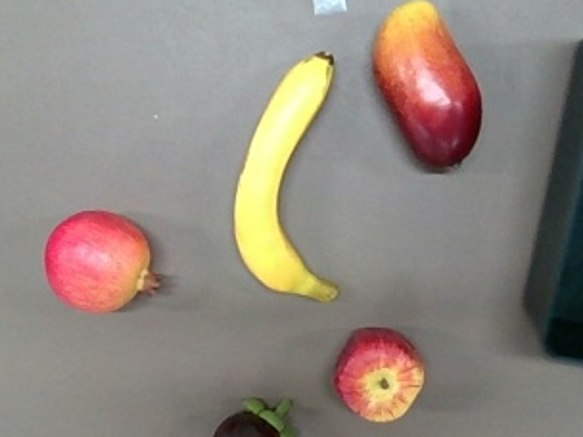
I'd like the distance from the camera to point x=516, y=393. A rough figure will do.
Roughly 61 centimetres
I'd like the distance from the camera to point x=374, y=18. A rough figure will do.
Roughly 58 centimetres
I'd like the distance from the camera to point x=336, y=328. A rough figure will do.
Roughly 61 centimetres
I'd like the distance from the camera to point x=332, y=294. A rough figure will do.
Roughly 59 centimetres
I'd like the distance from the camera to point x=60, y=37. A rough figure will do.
Roughly 58 centimetres
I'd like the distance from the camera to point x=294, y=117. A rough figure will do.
Roughly 56 centimetres
